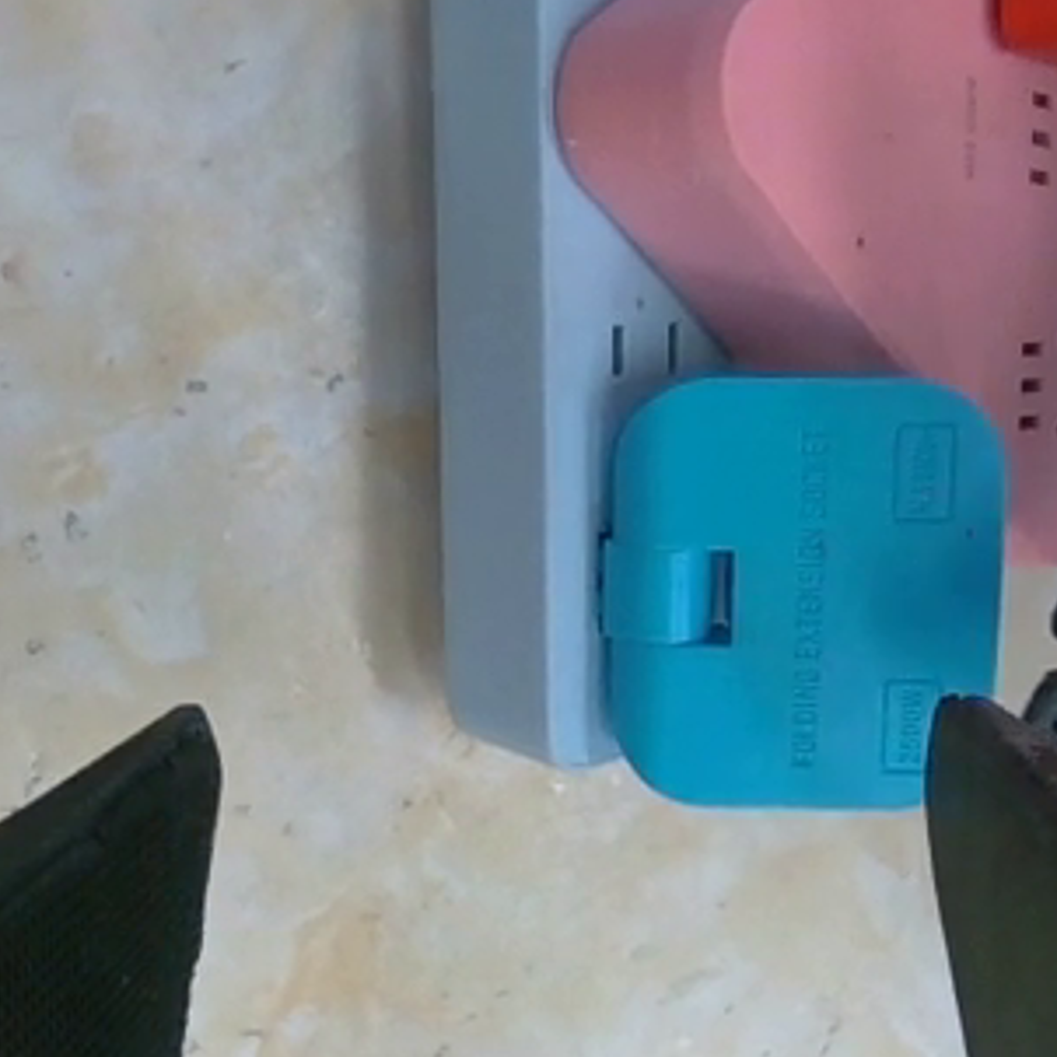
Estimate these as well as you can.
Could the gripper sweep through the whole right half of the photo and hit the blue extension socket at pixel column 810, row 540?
yes
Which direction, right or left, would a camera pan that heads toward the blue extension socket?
right
